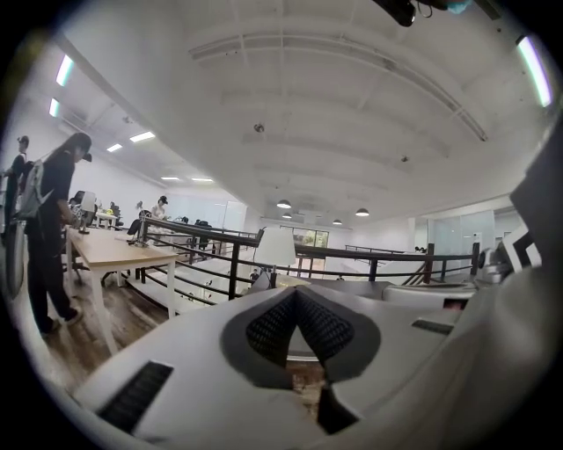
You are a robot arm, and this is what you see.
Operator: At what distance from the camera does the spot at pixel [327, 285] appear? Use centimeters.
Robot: 101.1 cm, roughly.
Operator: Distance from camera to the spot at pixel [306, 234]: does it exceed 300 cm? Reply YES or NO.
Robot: YES
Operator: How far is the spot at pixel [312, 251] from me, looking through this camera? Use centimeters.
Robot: It's 115.4 cm away.
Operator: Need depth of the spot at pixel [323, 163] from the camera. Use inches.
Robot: Estimated at 156.4 in.
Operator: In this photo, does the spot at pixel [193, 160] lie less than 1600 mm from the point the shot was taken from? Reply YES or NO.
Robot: NO
